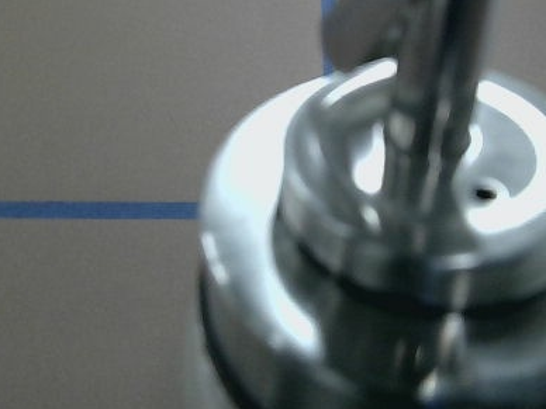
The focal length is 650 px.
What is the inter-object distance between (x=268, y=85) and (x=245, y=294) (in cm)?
25.2

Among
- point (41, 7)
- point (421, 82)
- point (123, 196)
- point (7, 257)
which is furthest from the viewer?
point (41, 7)

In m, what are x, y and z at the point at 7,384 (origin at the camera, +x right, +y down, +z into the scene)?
(-0.092, 0.062, 0.239)

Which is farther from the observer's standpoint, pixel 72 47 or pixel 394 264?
pixel 72 47

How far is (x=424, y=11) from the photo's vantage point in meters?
0.086

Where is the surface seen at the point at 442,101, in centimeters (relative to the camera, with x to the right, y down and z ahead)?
(2.7, -1.6, 9.9)

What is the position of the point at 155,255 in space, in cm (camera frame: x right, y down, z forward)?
(-4.8, 2.1, 27.7)

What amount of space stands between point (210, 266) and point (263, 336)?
0.018m

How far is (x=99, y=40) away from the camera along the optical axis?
38.9 cm

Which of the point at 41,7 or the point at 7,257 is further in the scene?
the point at 41,7

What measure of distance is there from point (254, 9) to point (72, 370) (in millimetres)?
259

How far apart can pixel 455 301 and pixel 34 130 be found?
10.84 inches

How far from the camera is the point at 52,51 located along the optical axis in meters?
0.381

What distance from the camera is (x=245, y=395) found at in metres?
0.128

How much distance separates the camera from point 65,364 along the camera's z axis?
9.58 inches

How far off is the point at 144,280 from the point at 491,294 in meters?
0.184

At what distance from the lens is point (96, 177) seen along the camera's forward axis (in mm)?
309

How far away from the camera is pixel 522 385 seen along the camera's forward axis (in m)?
0.109

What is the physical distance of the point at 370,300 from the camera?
0.367 feet

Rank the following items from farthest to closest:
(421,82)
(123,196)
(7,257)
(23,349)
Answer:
(123,196)
(7,257)
(23,349)
(421,82)

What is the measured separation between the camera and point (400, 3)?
0.085m

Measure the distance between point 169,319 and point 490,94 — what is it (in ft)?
0.547

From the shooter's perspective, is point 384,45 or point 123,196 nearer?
point 384,45
